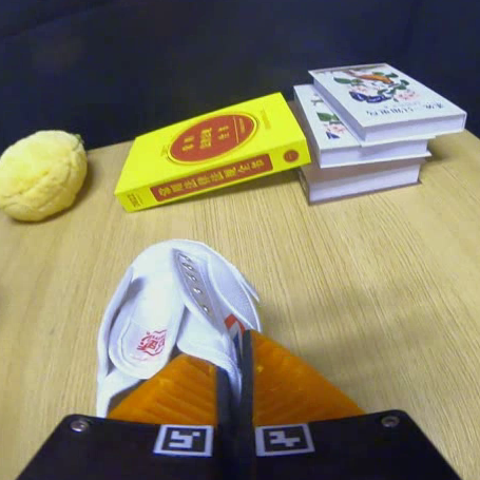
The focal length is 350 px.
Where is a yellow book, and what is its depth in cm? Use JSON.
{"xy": [238, 144], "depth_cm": 45.3}
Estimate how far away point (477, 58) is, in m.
0.591
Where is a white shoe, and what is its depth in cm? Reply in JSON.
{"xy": [206, 304], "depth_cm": 15.1}
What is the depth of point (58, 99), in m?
0.667
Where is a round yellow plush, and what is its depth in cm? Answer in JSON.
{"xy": [37, 175], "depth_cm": 43.8}
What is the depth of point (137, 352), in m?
0.133
